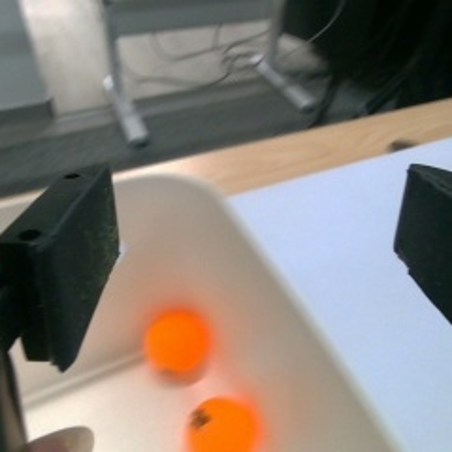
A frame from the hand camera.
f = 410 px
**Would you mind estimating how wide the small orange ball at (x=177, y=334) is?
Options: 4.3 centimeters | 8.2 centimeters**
4.3 centimeters

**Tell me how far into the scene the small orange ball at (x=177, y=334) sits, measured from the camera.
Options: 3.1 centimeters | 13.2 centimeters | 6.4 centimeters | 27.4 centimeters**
27.4 centimeters

